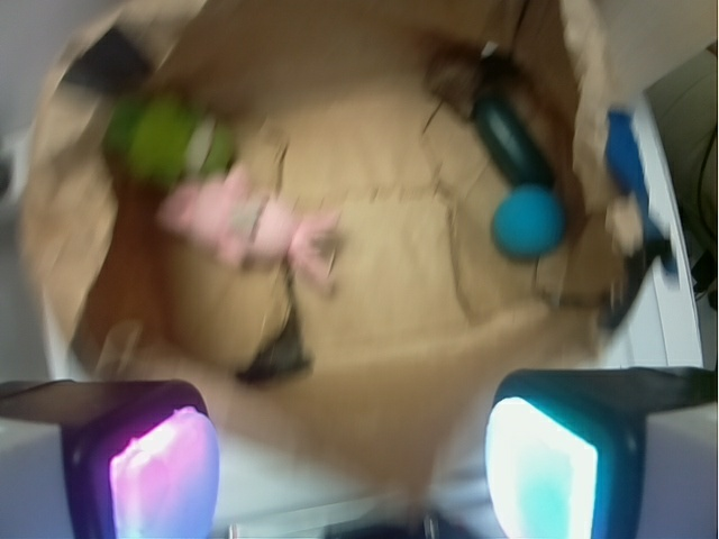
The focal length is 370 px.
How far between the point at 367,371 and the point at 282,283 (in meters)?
0.077

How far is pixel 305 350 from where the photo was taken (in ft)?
0.765

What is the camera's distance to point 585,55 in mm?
131

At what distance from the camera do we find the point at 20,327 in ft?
0.797

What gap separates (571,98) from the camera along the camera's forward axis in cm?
18.7

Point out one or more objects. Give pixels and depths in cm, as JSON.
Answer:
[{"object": "blue ball", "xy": [528, 220], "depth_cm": 21.1}]

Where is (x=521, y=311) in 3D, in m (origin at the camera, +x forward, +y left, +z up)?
(0.230, -0.114, -0.023)

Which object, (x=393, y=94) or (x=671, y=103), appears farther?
(x=671, y=103)

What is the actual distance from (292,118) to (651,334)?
11.09 inches

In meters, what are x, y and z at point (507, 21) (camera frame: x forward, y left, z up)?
(0.168, -0.080, 0.122)

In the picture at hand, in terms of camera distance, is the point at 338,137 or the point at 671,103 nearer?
the point at 338,137

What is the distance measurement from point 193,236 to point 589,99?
0.677ft

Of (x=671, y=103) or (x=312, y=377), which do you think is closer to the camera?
(x=312, y=377)

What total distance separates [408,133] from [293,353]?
0.162 m

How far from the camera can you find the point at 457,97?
23.0 centimetres

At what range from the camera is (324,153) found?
24.2 cm

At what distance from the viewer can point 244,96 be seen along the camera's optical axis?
238 mm

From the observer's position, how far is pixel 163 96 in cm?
19.6
